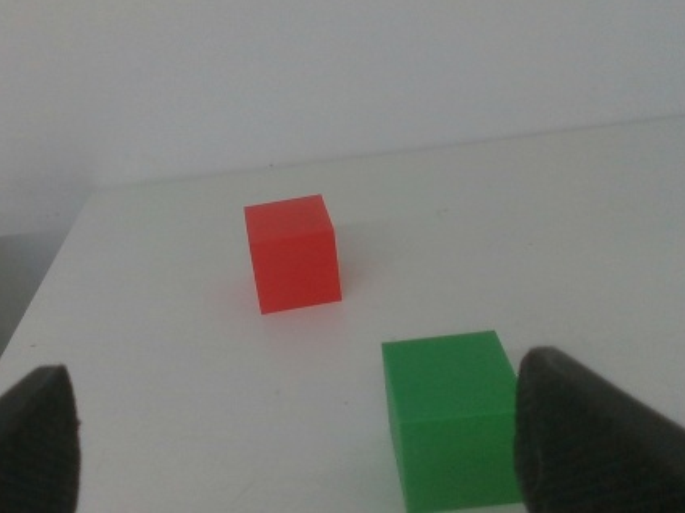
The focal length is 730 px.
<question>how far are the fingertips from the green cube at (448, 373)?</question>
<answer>204 millimeters</answer>
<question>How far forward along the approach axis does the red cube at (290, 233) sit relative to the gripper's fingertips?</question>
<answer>305 millimeters</answer>
